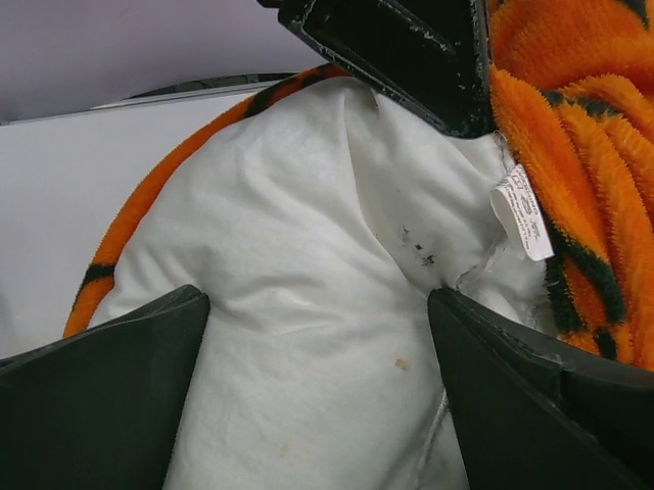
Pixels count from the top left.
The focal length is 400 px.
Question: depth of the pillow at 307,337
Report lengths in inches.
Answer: 4.8

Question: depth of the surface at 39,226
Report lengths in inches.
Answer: 20.6

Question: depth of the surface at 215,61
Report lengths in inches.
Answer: 27.4

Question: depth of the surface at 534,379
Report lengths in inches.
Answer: 3.0

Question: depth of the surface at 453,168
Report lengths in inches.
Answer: 4.8

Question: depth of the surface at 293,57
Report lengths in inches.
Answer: 30.8

